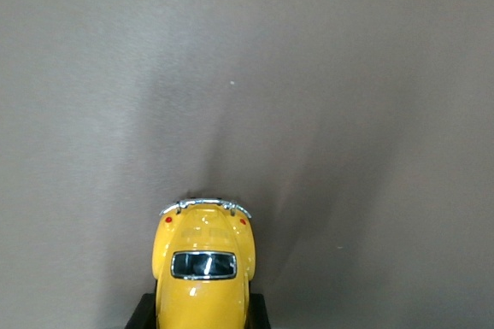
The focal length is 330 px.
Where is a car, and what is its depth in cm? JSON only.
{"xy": [202, 261], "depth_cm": 13.5}
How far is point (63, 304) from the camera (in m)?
0.167
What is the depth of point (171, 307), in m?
0.133
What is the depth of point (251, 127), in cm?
15.9
